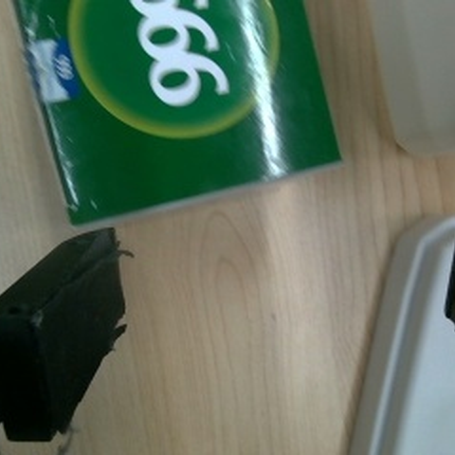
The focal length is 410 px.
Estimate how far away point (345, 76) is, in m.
0.193
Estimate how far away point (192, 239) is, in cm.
18.2
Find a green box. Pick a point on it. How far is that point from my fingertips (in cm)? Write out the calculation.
Where the fingertips would meet: at (283, 251), depth ≈ 11.2 cm
Green box: at (177, 82), depth ≈ 10.7 cm
Ahead = object depth − fingertip depth = 10.7 − 11.2 = -0.5 cm
Right of the fingertips ≈ -2.8 cm
Down from the fingertips ≈ -4.4 cm
Distance = √(ahead² + right² + down²) = √((-0.5)² + (-2.8)² + (-4.4)²) = 5.2 cm
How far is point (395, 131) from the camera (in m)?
0.190
